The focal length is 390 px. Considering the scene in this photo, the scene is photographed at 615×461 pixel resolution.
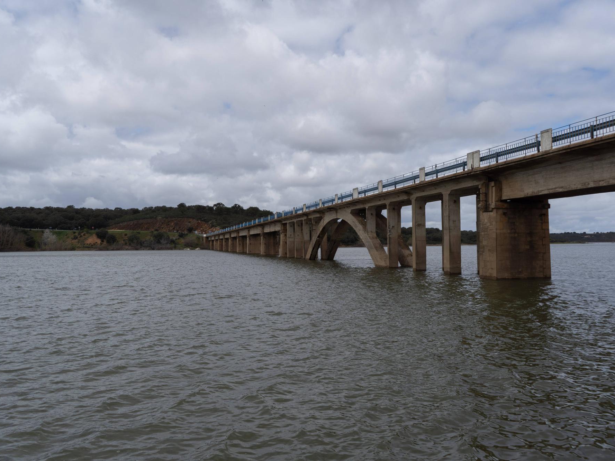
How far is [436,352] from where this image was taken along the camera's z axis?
33.9 feet

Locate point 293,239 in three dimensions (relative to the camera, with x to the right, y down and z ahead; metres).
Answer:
(-2.54, 1.73, 70.74)

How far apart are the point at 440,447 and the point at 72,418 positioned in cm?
617

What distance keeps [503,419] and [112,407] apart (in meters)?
6.93

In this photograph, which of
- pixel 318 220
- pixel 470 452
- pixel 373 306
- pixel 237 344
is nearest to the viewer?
pixel 470 452

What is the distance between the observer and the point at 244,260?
6833 cm

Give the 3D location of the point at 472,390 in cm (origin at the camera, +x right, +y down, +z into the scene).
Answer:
(326, 318, 766)

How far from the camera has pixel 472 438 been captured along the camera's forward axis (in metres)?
5.83

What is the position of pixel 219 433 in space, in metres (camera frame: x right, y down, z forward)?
(-1.39, 3.20, 6.17)

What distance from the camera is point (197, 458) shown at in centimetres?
545

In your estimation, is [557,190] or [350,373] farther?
[557,190]

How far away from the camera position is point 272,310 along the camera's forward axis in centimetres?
1734

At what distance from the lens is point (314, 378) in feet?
28.1

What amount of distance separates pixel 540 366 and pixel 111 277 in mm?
35906

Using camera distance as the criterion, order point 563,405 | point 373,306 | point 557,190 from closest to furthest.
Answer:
1. point 563,405
2. point 373,306
3. point 557,190

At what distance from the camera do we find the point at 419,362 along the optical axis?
31.2 ft

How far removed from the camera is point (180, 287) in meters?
27.3

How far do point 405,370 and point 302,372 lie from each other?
2374 mm

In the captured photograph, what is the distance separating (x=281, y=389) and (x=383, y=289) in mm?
16863

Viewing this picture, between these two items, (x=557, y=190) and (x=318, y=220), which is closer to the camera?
(x=557, y=190)

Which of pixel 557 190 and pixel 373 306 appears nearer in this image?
pixel 373 306

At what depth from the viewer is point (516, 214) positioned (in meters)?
27.0

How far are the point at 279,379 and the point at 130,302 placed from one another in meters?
14.8
